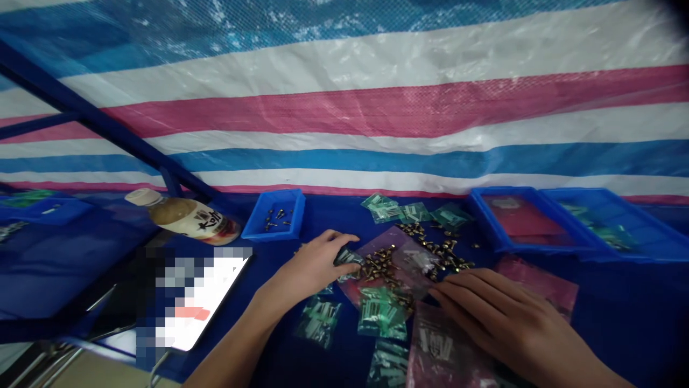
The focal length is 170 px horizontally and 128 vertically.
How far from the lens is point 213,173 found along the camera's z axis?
46.1 centimetres

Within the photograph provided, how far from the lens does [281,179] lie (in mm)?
442

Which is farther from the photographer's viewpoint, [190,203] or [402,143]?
[190,203]

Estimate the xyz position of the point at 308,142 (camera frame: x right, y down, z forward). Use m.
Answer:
(-0.064, -0.130, 0.312)

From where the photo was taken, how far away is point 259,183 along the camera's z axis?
457 millimetres

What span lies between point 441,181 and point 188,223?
0.464 metres

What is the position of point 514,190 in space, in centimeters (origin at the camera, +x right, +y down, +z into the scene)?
(32.0, -1.3, 31.7)

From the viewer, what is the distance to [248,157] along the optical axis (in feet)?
1.311

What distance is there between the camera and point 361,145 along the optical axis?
0.950ft

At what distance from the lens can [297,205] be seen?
1.155ft

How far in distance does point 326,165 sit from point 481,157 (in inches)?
11.06

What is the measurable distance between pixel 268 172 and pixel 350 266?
1.139ft

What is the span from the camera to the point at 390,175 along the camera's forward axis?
1.196 feet

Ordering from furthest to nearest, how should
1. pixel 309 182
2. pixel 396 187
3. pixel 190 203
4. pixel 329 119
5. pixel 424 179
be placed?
pixel 309 182
pixel 396 187
pixel 424 179
pixel 190 203
pixel 329 119

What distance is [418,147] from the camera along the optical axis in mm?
255

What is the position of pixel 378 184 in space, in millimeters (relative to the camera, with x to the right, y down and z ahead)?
(79, -33, 386)

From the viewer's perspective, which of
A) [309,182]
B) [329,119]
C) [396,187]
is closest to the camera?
[329,119]

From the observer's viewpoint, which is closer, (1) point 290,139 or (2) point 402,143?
(2) point 402,143

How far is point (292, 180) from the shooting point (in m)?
0.436

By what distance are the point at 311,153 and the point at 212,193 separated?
363 mm

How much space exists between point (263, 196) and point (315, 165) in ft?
0.501

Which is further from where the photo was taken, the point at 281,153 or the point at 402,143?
the point at 281,153

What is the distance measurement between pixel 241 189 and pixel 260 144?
0.208 m
